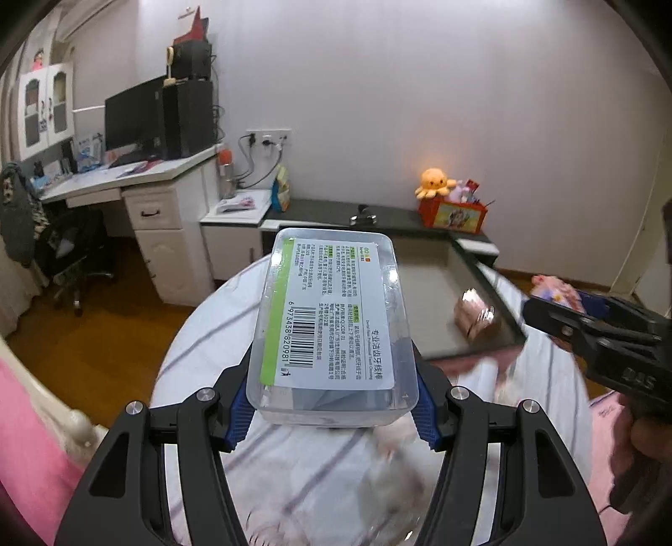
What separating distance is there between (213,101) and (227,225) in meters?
0.72

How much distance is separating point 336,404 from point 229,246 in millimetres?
1203

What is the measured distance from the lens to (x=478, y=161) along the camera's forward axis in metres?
1.19

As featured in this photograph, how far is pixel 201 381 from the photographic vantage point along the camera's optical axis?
8.74 inches

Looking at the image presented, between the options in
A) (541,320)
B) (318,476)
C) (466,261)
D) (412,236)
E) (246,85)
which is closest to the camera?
(541,320)

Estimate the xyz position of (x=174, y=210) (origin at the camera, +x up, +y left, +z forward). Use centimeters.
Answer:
(26.8, 62.9, 88.5)

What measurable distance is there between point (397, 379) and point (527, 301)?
0.11m

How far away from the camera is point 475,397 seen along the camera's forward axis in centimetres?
6.9

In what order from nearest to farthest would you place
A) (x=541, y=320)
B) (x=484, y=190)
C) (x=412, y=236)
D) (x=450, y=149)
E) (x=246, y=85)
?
(x=541, y=320)
(x=412, y=236)
(x=246, y=85)
(x=450, y=149)
(x=484, y=190)

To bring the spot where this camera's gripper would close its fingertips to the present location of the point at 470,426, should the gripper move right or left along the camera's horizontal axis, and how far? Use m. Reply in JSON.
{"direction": "right", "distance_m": 0.041}

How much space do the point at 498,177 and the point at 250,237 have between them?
1434 millimetres

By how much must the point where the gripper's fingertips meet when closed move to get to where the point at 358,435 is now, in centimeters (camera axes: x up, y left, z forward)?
(-10.6, -2.5, 6.7)

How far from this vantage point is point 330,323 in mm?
94

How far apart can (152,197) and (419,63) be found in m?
1.38

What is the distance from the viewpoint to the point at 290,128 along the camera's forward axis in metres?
1.17

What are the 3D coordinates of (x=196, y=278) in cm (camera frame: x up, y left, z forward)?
(-1.0, 63.4, 111.9)

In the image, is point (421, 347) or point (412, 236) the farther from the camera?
point (412, 236)

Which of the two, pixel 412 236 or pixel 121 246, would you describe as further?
pixel 121 246

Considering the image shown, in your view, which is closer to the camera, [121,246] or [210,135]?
[210,135]

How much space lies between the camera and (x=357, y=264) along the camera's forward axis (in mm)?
114

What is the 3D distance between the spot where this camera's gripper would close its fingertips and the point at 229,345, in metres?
0.18

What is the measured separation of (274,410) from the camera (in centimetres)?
7.3

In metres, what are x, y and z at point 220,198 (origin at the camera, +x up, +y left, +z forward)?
(0.417, 0.583, 1.253)

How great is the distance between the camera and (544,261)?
154.1 centimetres

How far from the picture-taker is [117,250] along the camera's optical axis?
1.57 metres

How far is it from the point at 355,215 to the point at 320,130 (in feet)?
1.57

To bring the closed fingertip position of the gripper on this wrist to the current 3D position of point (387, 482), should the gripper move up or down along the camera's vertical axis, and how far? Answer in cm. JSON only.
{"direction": "down", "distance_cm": 11.9}
